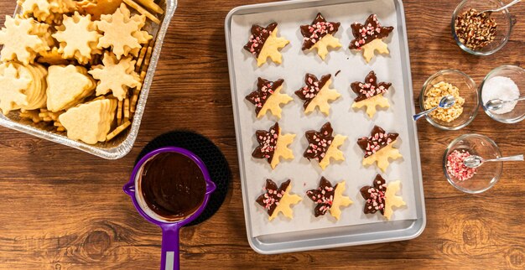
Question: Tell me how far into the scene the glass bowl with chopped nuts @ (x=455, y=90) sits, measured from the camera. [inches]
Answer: Roughly 42.7 in.

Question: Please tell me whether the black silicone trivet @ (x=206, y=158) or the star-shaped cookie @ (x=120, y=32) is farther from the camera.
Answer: The black silicone trivet.

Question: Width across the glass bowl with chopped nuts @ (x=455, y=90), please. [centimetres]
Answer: Roughly 10.5 cm.

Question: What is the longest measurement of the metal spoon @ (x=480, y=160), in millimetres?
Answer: Roughly 107 mm.

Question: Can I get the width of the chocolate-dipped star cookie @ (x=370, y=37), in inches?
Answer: Roughly 3.2 in.

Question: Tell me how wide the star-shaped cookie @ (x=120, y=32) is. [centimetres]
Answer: Roughly 8.4 cm.

